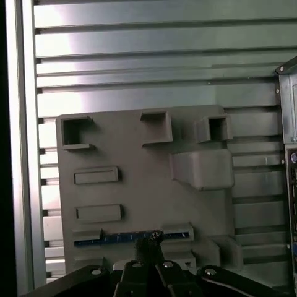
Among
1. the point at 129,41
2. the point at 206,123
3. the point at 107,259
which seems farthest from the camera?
the point at 129,41

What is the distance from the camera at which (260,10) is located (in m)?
0.342

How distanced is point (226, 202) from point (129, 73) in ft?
0.685

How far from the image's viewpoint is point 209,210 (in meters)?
0.317

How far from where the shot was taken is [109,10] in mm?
324

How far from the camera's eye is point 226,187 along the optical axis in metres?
0.178

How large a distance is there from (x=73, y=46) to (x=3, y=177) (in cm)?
94.7

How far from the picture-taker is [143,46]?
32.5 cm

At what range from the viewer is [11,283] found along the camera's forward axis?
102.5cm

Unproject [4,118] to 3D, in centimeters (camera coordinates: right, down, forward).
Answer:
(-64.4, -13.5, 105.4)

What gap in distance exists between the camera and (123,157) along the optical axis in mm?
309

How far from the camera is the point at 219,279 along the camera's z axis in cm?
10.4

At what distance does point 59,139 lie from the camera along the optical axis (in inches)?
10.53

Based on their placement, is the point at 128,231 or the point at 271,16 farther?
the point at 271,16

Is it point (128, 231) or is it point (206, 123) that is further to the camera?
point (128, 231)

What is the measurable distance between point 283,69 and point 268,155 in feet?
0.364

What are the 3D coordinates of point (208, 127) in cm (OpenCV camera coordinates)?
(6.7, -2.4, 28.0)

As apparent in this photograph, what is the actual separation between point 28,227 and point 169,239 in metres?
0.181

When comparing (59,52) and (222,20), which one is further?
(222,20)

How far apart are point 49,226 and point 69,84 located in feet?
0.607

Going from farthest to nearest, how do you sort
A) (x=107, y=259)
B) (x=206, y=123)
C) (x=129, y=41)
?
(x=129, y=41)
(x=107, y=259)
(x=206, y=123)

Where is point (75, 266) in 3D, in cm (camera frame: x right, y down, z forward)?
(-8.8, 14.4, 29.0)

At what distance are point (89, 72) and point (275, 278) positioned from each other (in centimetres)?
36.3
